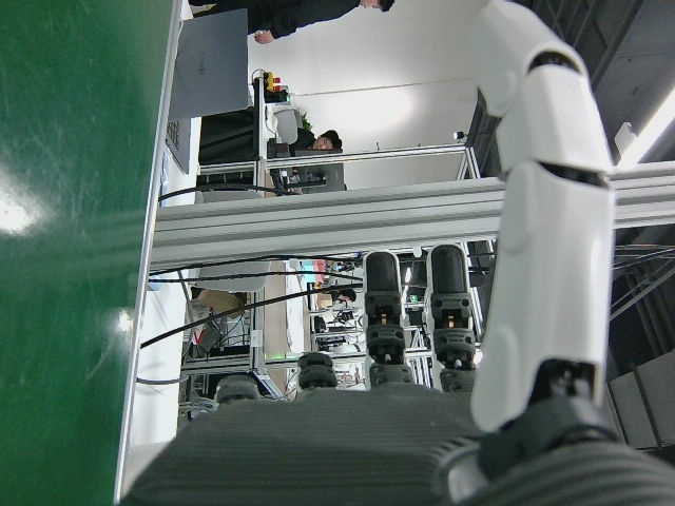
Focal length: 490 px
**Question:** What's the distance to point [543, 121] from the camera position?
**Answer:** Around 3.1 inches.

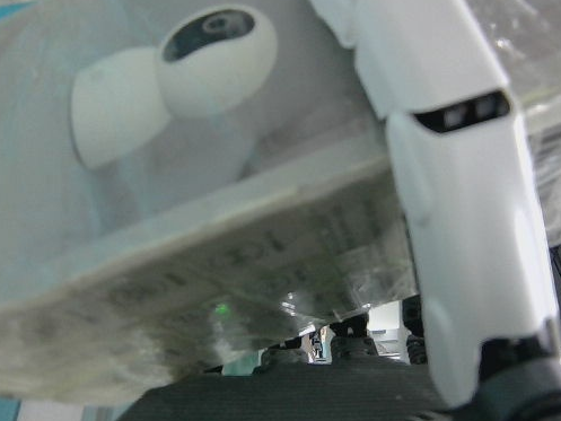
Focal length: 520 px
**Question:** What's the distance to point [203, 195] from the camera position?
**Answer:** Around 3.7 inches.

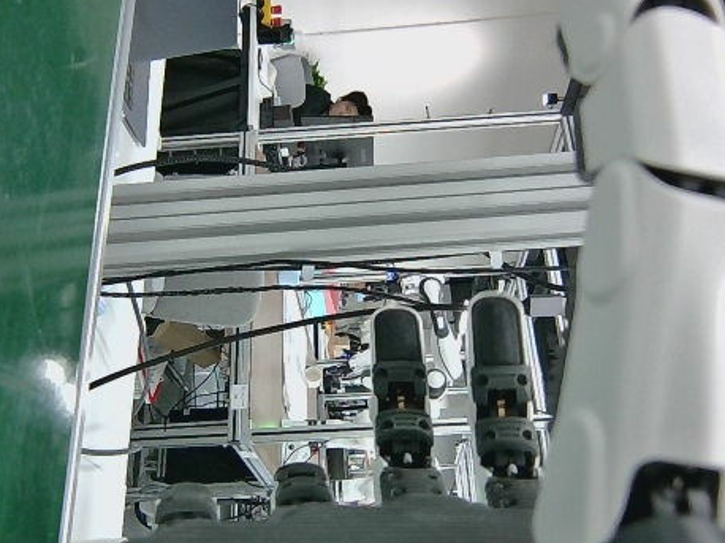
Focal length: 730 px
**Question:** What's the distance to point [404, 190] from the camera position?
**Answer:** Around 19.3 inches.

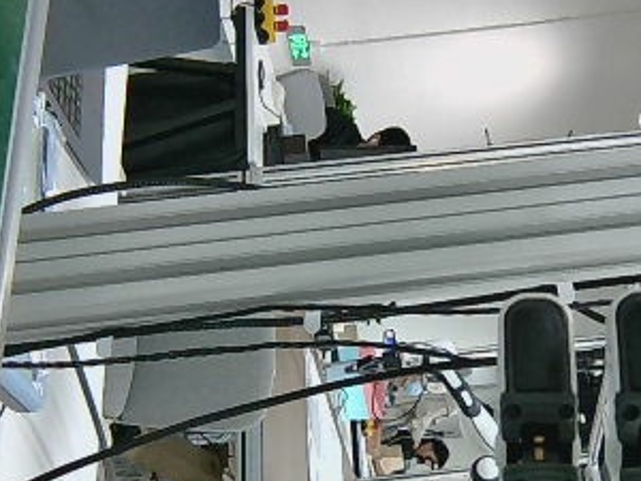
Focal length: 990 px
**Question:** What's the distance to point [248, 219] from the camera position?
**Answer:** Around 19.5 inches.

